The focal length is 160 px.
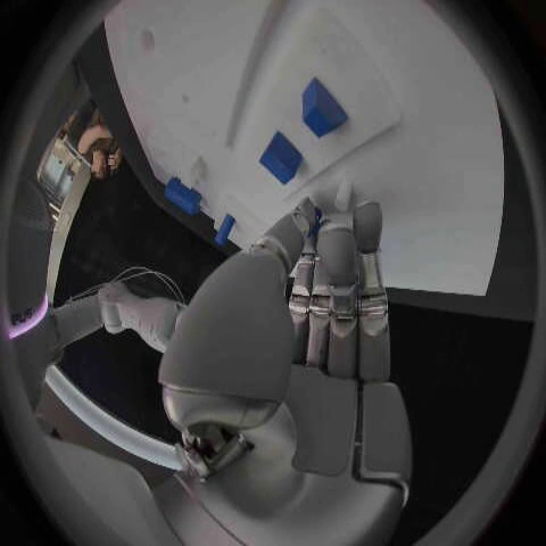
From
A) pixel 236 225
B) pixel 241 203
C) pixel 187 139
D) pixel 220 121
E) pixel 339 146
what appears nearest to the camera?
pixel 339 146

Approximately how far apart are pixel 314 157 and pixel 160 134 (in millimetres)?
174

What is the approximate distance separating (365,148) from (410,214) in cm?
4.8

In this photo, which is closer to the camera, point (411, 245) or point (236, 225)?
point (411, 245)

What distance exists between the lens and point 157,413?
928mm

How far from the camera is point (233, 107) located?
0.074 meters

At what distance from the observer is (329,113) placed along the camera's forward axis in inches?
1.84

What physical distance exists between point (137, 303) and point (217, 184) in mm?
367

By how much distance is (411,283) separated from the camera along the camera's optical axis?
12.9 centimetres

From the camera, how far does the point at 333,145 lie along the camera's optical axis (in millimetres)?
68

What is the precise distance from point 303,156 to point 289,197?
0.151 feet

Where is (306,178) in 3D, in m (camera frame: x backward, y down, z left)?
(-0.098, -0.053, -0.022)

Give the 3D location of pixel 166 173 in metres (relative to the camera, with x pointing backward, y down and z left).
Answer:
(-0.209, -0.139, 0.187)

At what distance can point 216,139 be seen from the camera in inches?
4.19

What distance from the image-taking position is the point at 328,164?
0.080 meters

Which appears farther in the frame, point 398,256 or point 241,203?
point 241,203

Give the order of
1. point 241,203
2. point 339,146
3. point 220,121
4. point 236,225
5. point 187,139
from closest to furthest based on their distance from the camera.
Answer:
point 339,146 < point 220,121 < point 187,139 < point 241,203 < point 236,225

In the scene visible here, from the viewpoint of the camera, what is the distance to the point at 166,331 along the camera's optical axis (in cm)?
29.6

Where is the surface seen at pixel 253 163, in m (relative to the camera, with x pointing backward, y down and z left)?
(-0.116, -0.074, 0.018)

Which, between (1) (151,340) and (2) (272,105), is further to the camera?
(1) (151,340)

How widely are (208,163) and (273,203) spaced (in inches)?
3.24

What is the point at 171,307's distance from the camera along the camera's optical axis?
12.59 inches
